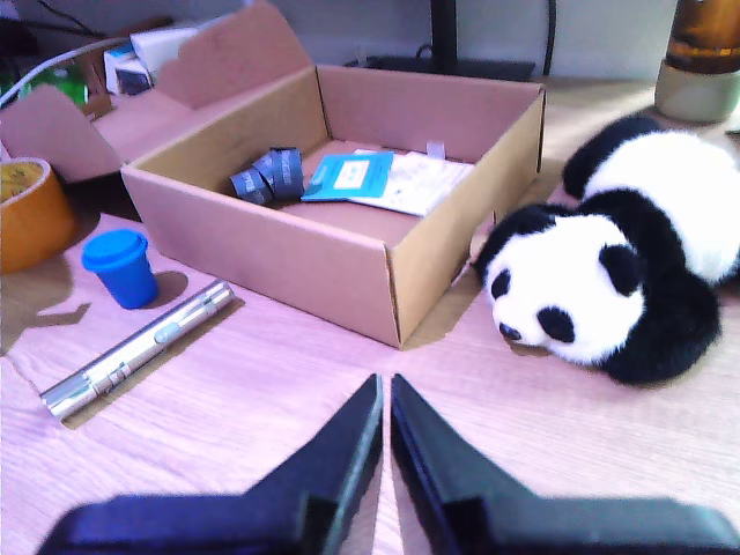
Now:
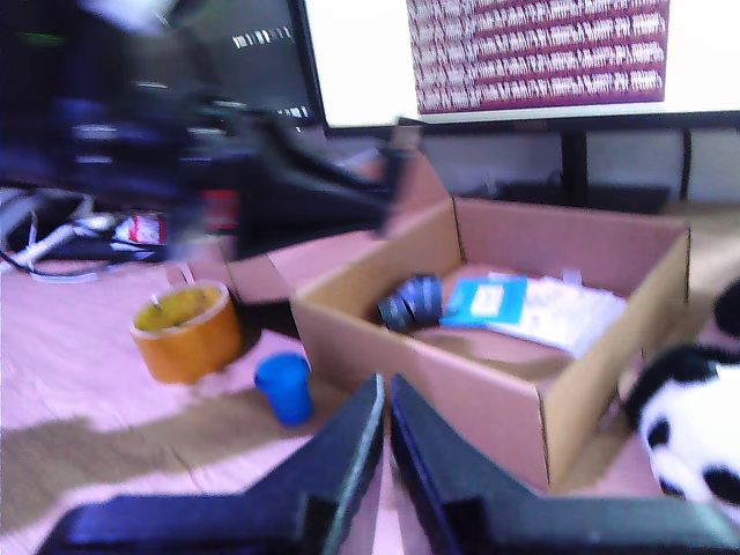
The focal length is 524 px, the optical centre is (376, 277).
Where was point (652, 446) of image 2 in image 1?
[495, 297]
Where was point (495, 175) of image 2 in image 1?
[366, 50]
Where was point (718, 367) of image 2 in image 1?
[557, 217]
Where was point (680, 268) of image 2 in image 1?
[533, 135]
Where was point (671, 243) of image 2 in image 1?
[526, 105]
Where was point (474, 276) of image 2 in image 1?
[340, 153]
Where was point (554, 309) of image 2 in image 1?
[417, 181]
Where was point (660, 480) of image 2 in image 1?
[500, 327]
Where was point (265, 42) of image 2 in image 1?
out of view
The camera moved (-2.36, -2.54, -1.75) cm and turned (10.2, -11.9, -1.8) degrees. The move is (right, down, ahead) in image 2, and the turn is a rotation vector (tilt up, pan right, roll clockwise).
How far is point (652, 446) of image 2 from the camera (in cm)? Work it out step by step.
In image 1: (495, 297)
Lens distortion: small
With the camera's turn undone = (495, 297) rotated by (-10.2, 11.9, 1.8) degrees = (620, 403)
Parallax in y = 403 - 446 = -43 px
Pixels from centre = 403 - 277 = 126 px
Depth = (focal length * move down - pixels from centre * move ahead) / parallax = (524 * (-2.54) - 126 * (-1.75)) / (-43) = (-1330.96 - (-220.5)) / (-43) = -1110.46 / (-43) = 25.8 cm
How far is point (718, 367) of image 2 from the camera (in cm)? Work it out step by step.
In image 1: (557, 217)
Lens distortion: small
With the camera's turn undone = (557, 217) rotated by (-10.2, 11.9, 1.8) degrees = (690, 318)
Parallax in y = 318 - 367 = -49 px
Pixels from centre = 318 - 277 = 41 px
Depth = (focal length * move down - pixels from centre * move ahead) / parallax = (524 * (-2.54) - 41 * (-1.75)) / (-49) = (-1330.96 - (-71.75)) / (-49) = -1259.21 / (-49) = 25.7 cm
